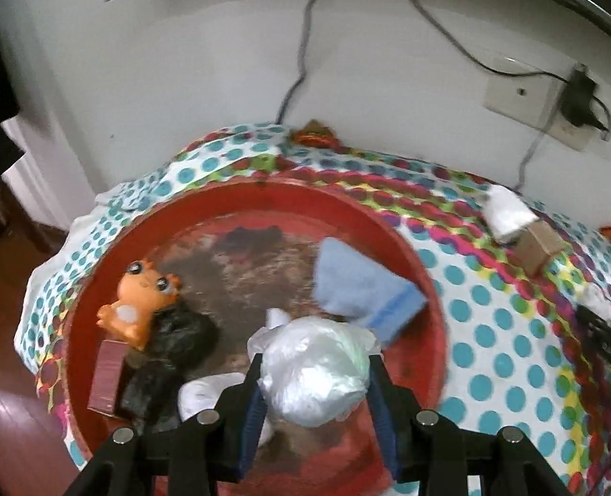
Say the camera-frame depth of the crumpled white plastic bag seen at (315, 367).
About 3.4 inches.
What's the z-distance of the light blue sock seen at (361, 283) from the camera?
About 8.3 inches.
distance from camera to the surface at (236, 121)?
About 17.9 inches.
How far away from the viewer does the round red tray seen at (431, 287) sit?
About 8.3 inches.
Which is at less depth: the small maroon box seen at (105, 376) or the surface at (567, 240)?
The small maroon box seen at (105, 376).
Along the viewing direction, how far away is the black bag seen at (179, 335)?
About 7.7 inches.
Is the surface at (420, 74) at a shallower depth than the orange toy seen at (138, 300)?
No.
